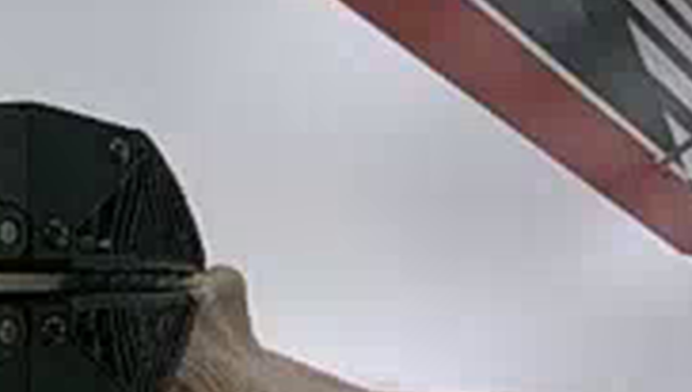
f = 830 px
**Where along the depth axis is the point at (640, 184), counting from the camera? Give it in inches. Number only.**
131.9

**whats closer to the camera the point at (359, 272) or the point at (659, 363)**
point at (359, 272)

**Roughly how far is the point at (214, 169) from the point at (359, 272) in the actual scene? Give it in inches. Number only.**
3.5

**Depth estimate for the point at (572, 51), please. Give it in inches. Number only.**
148.2

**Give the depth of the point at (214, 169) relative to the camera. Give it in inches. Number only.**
16.3

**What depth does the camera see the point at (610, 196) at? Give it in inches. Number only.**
120.3

